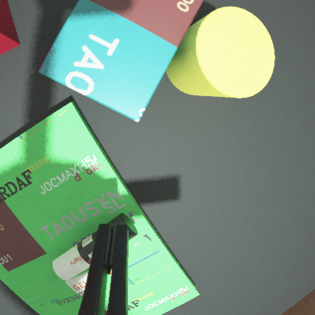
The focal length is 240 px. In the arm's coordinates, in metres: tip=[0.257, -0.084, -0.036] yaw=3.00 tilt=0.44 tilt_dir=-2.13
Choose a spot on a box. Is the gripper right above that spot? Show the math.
Box: pixel (126, 31)
Spot straight below the gripper: (111, 200)
Error right in the picture ≈ 0.008 m
Error up in the picture ≈ 0.101 m
Picture right, in the arm's axes = (cos(yaw), sin(yaw)) = (cos(3.00), sin(3.00)) = (-0.990, 0.141)
Picture up, in the arm's axes = (-sin(yaw), cos(yaw)) = (-0.141, -0.990)
Move = error right * picture right + error up * picture up = 0.008 * (-0.990, 0.141) + 0.101 * (-0.141, -0.990) = (-0.022, -0.099) m
Goal = tip + move = (0.257, -0.084) + (-0.022, -0.099) = (0.235, -0.183) m
Distance to move = sqrt((-0.022)^2 + (-0.099)^2) = 0.101 m
Lined up (within 0.02 m)? 0.101 >= 0.02, so no
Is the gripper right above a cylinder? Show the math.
Cylinder: pixel (223, 56)
Spot straight below the gripper: (111, 200)
Error right in the picture ≈ 0.053 m
Error up in the picture ≈ 0.089 m
Picture right, in the arm's axes = (cos(yaw), sin(yaw)) = (cos(3.00), sin(3.00)) = (-0.990, 0.141)
Picture up, in the arm's axes = (-sin(yaw), cos(yaw)) = (-0.141, -0.990)
Move = error right * picture right + error up * picture up = 0.053 * (-0.990, 0.141) + 0.089 * (-0.141, -0.990) = (-0.065, -0.081) m
Goal = tip + move = (0.257, -0.084) + (-0.065, -0.081) = (0.192, -0.165) m
Distance to move = sqrt((-0.065)^2 + (-0.081)^2) = 0.104 m
Lined up (within 0.02 m)? 0.104 >= 0.02, so no
